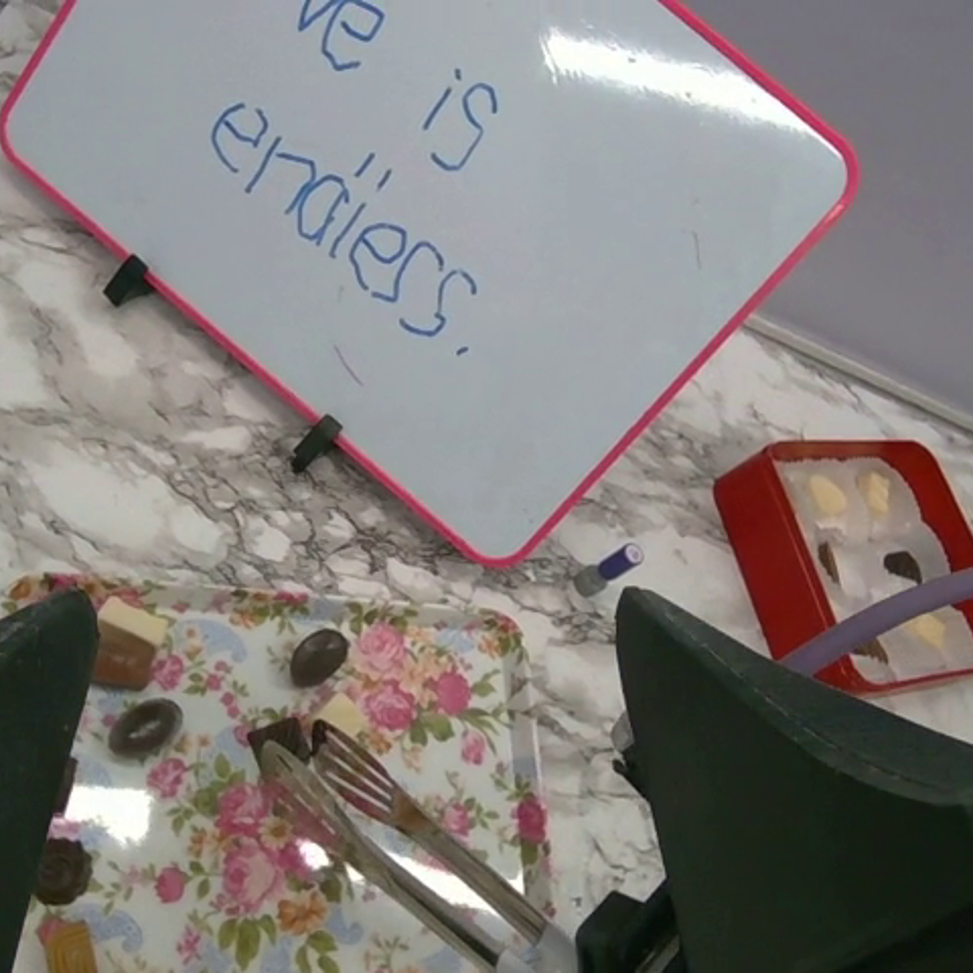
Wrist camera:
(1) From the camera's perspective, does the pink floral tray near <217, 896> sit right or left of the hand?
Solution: Left
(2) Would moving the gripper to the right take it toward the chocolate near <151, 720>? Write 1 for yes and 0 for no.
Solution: 0
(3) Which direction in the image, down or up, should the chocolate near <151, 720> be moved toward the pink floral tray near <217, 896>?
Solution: Down
